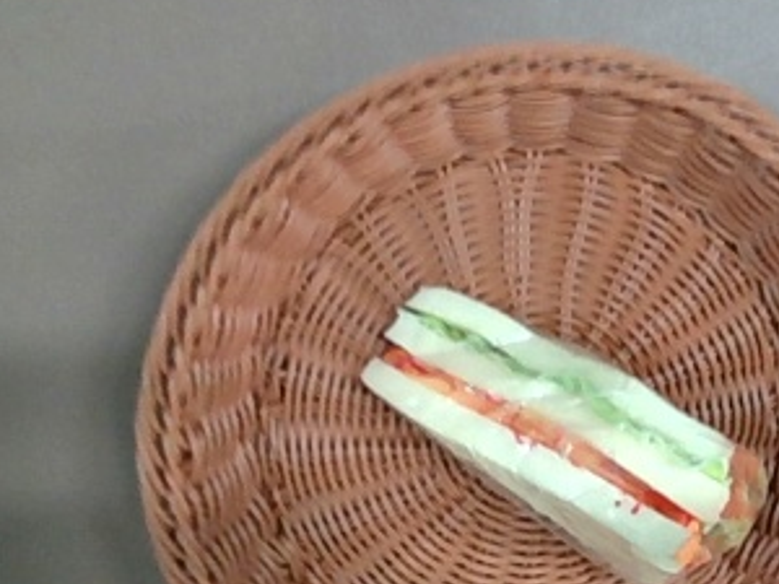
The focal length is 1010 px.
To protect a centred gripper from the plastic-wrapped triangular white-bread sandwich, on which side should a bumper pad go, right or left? right
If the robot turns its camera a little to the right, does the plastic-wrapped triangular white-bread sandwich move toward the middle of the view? yes
